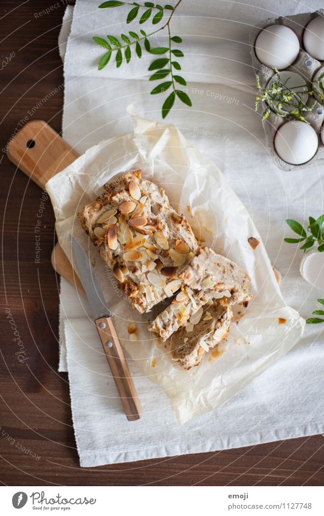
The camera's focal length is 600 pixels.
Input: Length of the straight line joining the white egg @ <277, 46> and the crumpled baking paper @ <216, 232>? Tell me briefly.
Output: The straight-line distance between the white egg @ <277, 46> and the crumpled baking paper @ <216, 232> is 20.0cm.
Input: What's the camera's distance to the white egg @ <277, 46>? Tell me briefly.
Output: Measured from the camera, the white egg @ <277, 46> is 61.2cm away.
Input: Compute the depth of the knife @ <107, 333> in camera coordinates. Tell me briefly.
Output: The knife @ <107, 333> appears at a camera distance of 62.6cm.
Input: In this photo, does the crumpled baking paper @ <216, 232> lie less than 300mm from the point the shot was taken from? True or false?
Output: false
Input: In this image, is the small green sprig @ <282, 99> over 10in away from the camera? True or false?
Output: true
